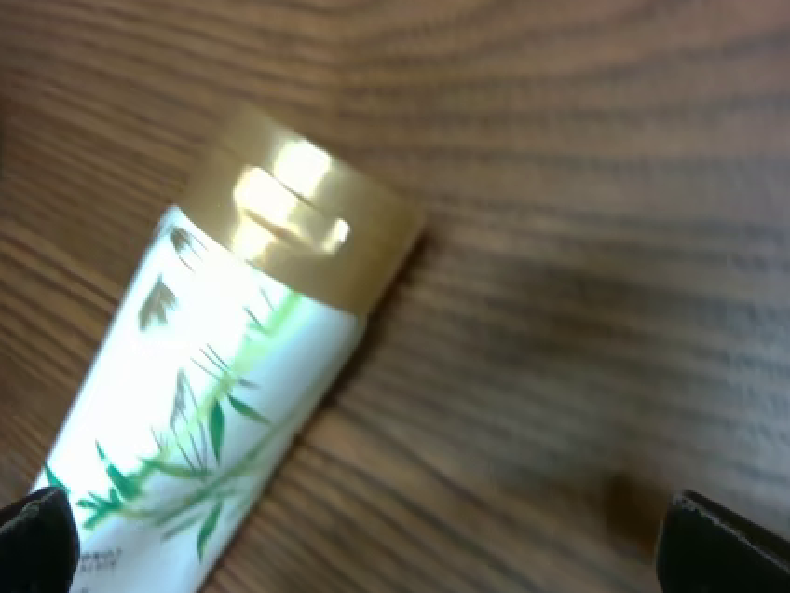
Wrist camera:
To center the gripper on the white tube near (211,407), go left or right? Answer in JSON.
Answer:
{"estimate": "left"}
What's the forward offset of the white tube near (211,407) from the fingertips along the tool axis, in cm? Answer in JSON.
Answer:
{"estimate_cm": 2.8}
